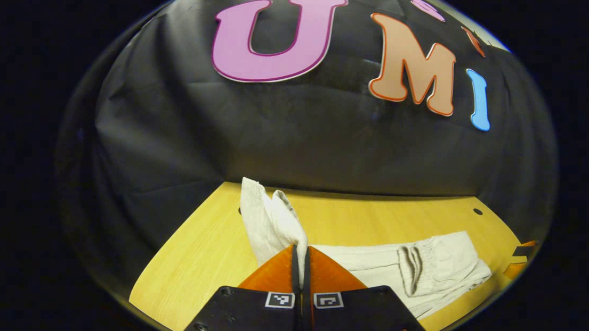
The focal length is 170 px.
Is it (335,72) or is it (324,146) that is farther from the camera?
(324,146)

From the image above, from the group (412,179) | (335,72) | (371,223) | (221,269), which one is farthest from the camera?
(412,179)

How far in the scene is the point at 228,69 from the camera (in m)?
0.317

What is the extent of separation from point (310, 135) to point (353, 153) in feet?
0.413

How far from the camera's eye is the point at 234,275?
21.9 centimetres

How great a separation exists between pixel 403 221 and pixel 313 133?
1.207ft

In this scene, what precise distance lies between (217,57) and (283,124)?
26.2 cm

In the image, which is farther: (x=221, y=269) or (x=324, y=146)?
(x=324, y=146)

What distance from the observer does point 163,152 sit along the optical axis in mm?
418

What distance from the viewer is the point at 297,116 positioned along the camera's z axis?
380 mm

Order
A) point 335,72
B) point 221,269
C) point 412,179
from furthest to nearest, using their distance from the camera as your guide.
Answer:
point 412,179 > point 335,72 > point 221,269

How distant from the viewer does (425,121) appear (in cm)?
35.9

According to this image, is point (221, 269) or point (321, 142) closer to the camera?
point (221, 269)

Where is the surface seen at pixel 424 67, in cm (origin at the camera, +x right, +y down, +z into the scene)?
(34.3, -31.4, 28.6)

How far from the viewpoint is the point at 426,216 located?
389mm

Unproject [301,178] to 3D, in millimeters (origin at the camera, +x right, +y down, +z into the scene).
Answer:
(21, 40, 483)

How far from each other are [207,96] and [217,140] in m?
0.141

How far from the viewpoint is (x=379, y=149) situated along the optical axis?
0.416 meters

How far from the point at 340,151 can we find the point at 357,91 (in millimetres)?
178

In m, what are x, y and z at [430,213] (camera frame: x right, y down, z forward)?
(0.437, 0.171, 0.398)

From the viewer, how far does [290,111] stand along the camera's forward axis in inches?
14.70

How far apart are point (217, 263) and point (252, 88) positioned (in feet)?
1.363

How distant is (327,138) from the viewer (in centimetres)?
40.8
